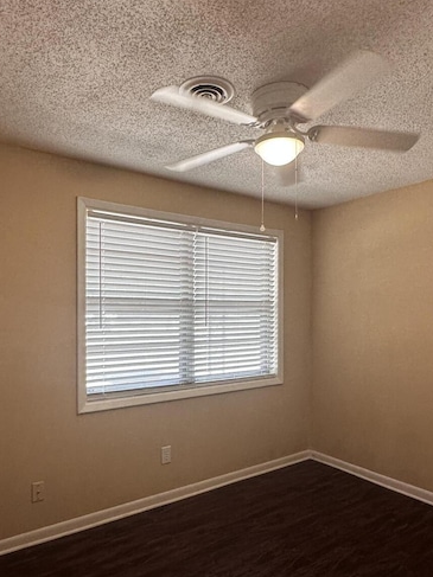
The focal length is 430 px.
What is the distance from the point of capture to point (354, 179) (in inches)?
137

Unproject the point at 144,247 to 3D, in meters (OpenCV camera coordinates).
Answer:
(-0.55, -0.31, 3.33)

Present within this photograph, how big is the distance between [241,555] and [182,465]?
3.12 ft

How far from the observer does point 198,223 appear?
3.62 metres

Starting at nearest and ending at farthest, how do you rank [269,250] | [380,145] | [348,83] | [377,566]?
[348,83], [380,145], [377,566], [269,250]

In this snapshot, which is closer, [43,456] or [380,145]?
[380,145]

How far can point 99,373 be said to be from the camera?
9.98 ft

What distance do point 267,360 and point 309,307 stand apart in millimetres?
739

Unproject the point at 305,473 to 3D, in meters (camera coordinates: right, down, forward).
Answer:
(0.81, 1.69, 3.85)

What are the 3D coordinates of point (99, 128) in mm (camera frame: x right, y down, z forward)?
(-671, -903, 2533)

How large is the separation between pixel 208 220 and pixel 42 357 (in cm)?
171

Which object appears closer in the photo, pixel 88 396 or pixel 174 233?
pixel 88 396

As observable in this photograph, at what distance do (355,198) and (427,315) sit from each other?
4.12ft

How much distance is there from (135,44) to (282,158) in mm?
746

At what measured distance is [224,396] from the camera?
3.68 meters

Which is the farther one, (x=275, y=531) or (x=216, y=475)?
(x=216, y=475)

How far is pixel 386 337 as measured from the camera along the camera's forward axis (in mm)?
3745

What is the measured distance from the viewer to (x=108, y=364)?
3.10 m

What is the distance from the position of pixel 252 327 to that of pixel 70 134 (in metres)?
2.24

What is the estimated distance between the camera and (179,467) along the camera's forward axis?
335 cm

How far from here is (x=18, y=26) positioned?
1.65 m

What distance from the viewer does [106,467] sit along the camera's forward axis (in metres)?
2.99

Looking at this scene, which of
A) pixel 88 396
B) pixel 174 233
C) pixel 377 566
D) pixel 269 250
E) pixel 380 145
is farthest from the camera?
pixel 269 250
